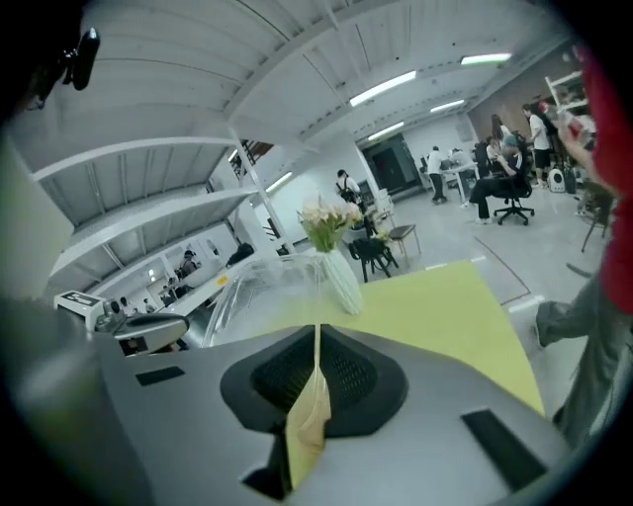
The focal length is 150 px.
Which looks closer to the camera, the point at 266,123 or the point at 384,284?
the point at 384,284

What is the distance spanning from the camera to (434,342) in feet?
0.79

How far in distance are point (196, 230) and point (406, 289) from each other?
150.8 cm

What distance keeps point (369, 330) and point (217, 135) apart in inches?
88.65

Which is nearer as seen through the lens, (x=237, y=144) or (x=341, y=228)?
(x=341, y=228)

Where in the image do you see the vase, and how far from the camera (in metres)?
(344, 284), 0.400 metres

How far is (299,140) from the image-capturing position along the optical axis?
297.8 cm

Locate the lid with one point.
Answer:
(252,286)

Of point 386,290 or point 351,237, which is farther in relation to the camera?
point 351,237

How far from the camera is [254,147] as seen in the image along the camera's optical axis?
347.9 cm

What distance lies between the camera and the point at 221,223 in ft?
4.25

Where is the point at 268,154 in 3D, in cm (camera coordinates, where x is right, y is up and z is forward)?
(-146.2, 289.0, 385.1)

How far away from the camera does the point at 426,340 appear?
254mm

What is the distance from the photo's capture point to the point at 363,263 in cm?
149.9

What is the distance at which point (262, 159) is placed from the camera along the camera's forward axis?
12.928ft

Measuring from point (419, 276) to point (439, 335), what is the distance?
0.23m

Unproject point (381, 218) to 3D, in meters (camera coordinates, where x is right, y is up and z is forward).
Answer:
(1.847, 0.978, 4.132)

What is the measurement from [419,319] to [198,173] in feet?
5.48

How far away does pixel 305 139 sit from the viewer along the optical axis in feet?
9.84
